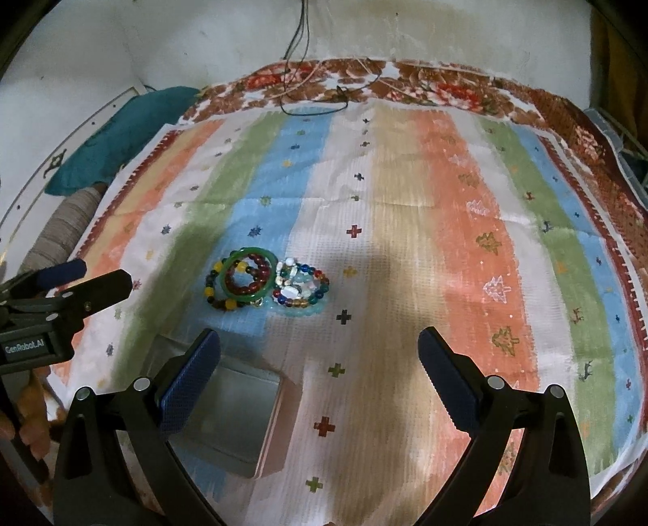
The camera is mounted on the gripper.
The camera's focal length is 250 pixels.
* **deeper object, the point at <422, 439> vs the point at <457, 200>:** the point at <457, 200>
* **camera range gap the point at <144, 328> over the point at <387, 408>:** 7.1 cm
* **the point at <173, 113> distance from lens:** 69.4 cm
* **the point at <379, 98> depth (from camera):** 57.2 cm
* **the point at <150, 112> distance to camera:** 62.5 cm
* **Euclidean distance the point at <173, 113> to the point at <387, 408>:** 107.0 cm
